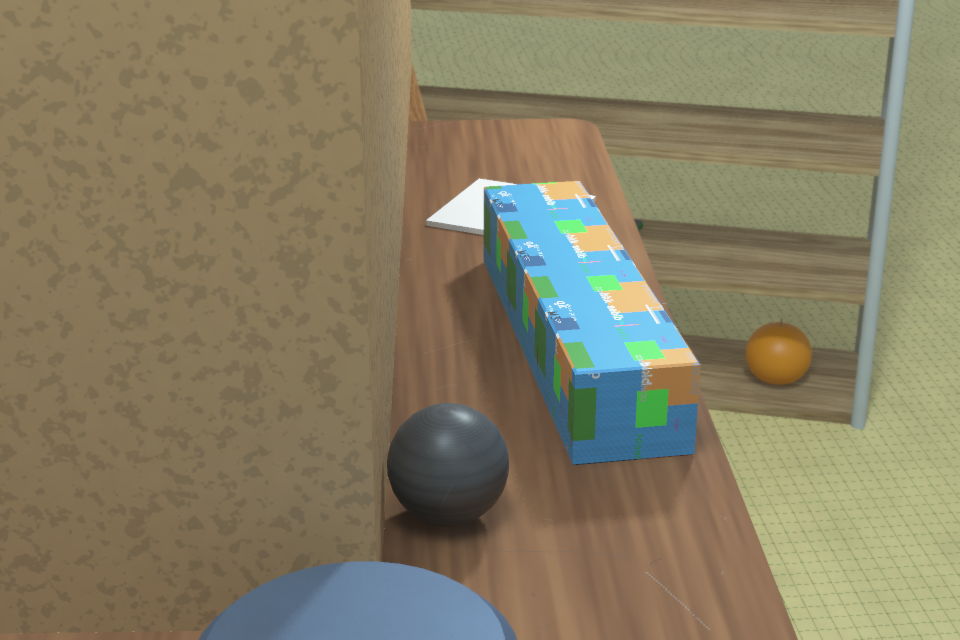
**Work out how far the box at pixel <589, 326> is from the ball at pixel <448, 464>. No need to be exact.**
roughly 0.10 metres

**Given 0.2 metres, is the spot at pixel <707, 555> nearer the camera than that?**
no

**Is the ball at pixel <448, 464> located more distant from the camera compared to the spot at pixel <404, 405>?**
no

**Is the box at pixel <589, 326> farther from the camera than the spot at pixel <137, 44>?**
yes

